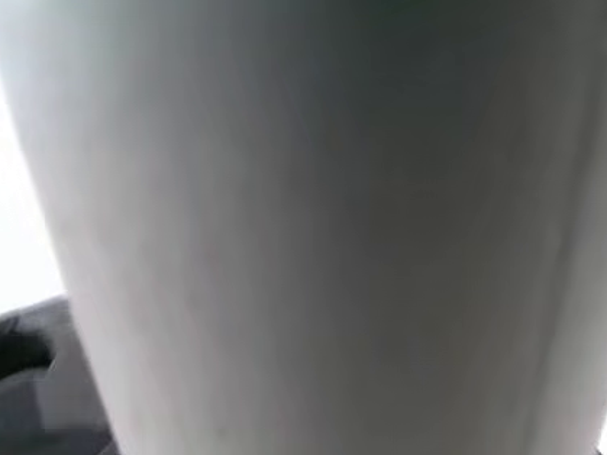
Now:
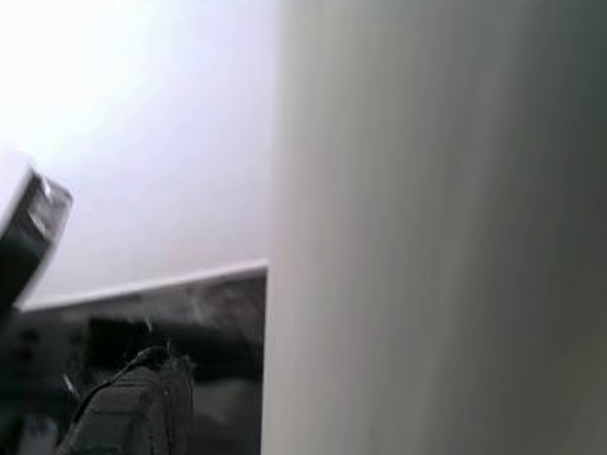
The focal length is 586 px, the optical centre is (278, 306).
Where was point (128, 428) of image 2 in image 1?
on the gripper
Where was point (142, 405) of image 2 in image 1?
on the gripper
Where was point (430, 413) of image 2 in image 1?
out of view
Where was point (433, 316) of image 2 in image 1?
out of view
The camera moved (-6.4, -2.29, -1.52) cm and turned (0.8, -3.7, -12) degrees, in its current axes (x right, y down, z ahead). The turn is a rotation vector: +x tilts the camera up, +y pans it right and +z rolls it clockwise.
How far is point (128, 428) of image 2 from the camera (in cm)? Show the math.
Match in image 1: it moves with the camera, so can't triangulate
Depth ≈ 7.3 cm
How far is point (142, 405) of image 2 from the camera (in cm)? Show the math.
Match in image 1: it moves with the camera, so can't triangulate
Depth ≈ 7.8 cm
